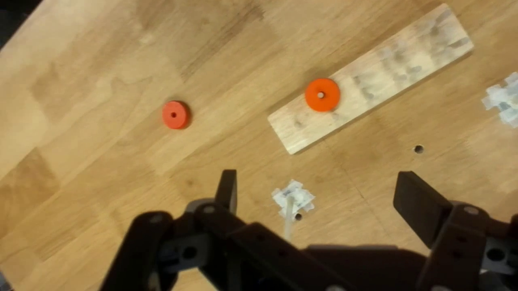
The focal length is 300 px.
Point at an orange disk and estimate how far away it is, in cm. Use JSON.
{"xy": [322, 90], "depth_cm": 32.3}
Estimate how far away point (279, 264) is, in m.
0.080
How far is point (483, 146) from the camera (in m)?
0.314
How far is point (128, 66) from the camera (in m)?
0.403
